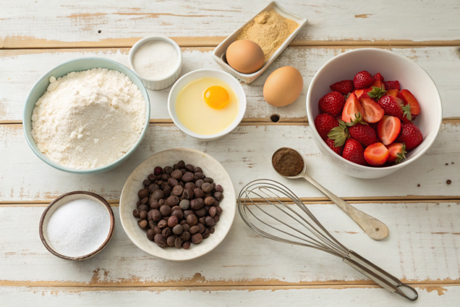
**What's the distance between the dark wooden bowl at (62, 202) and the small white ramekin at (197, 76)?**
24.0 cm

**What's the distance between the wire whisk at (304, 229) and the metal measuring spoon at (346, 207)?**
6.2 cm

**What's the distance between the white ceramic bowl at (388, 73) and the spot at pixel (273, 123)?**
16.3 cm

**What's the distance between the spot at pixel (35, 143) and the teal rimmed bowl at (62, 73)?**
9.8 cm

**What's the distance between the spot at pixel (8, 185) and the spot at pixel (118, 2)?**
30.3 cm

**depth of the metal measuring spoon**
50.7 cm

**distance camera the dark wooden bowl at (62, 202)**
49.0 cm

